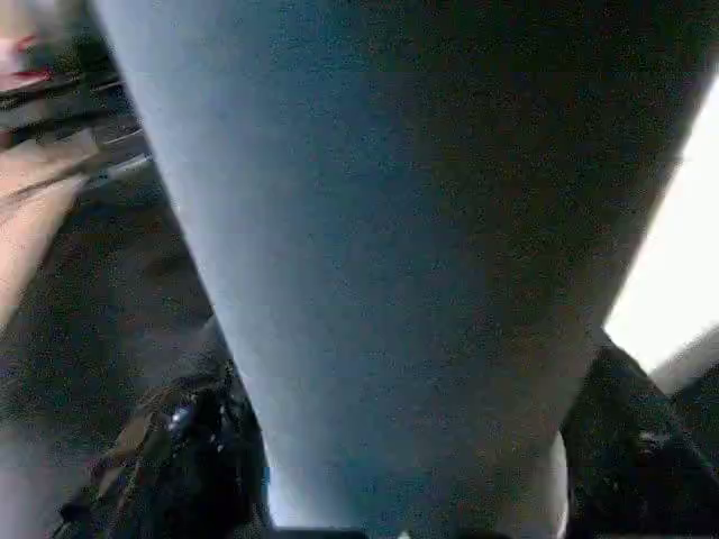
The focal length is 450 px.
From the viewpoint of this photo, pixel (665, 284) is 8.0 in away.
